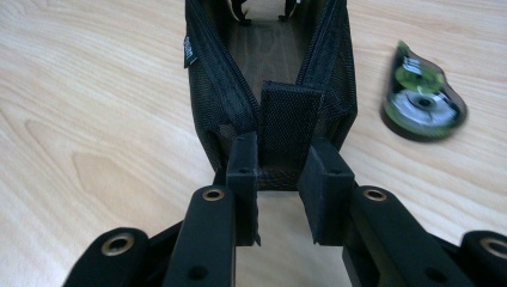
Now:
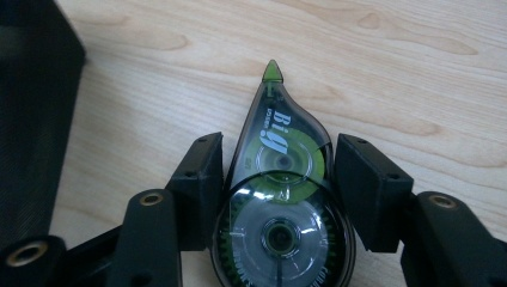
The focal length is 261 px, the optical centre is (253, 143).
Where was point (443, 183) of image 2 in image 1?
out of view
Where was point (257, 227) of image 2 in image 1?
[412, 101]
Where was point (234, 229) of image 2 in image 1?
[399, 101]
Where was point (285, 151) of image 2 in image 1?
[420, 73]
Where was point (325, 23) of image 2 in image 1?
[425, 30]
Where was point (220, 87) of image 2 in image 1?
[367, 54]
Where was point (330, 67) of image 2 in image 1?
[432, 49]
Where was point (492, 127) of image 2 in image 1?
out of view
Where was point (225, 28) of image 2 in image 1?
[362, 29]
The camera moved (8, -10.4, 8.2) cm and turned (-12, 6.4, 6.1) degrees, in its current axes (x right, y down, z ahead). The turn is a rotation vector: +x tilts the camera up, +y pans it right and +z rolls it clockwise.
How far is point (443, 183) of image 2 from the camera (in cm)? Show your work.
Match in image 1: out of view, so can't triangulate
Estimated depth: about 10.9 cm
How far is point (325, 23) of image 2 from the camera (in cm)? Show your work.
Match in image 1: (425, 30)
Lens distortion: small
Without the rotation = (425, 30) rotated by (12, -6.4, -6.1) degrees = (388, -50)
Parallax in y = -50 - 23 = -73 px
Pixels from centre = -50 - 143 = -193 px
Depth = (focal length * move down - pixels from centre * move ahead) / parallax = (261 * (-10.4) - (-193) * 8.2) / (-73) = (-2714.4 - (-1582.6)) / (-73) = -1131.8 / (-73) = 15.5 cm
